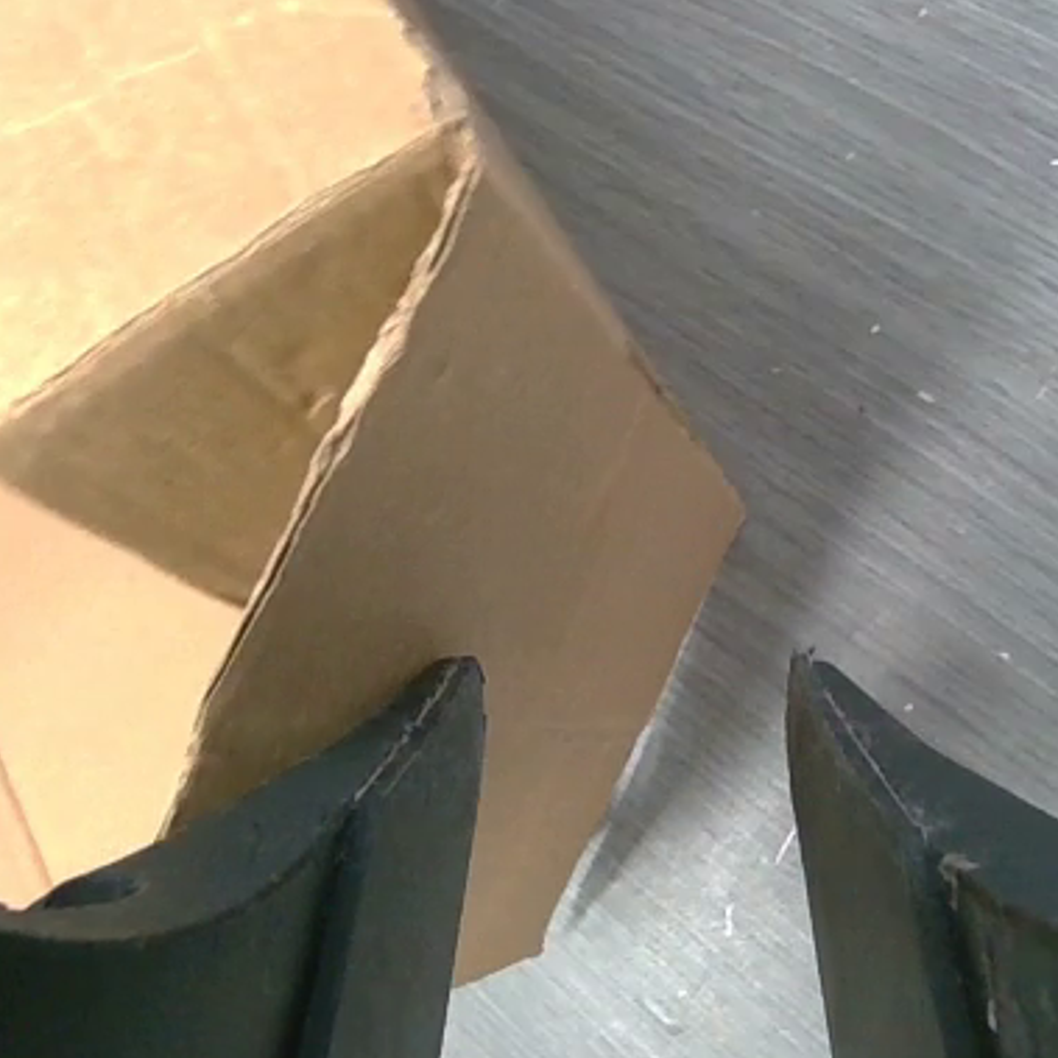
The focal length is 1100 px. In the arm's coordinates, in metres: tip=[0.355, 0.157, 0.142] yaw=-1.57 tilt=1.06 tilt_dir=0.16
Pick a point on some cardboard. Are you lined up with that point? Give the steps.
Cardboard: at (213, 406)
Where the gripper would land if lowered straight down: (776, 697)
Gap right in the picture ≈ -0.030 m
Gap up in the picture ≈ 0.026 m
Picture right, in the arm's axes = (cos(yaw), sin(yaw)) = (cos(-1.57), sin(-1.57)) = (0.001, -1.000)
Picture up, in the arm's axes = (-sin(yaw), cos(yaw)) = (1.000, 0.001)
Move = gap right * picture right + gap up * picture up = -0.030 * (0.001, -1.000) + 0.026 * (1.000, 0.001) = (0.026, 0.030) m
New position = tip + move = (0.355, 0.157) + (0.026, 0.030) = (0.381, 0.187) m
Distance to move = sqrt(0.026^2 + 0.030^2) = 0.040 m
Lined up (within 0.02 m)? 0.040 >= 0.02, so no
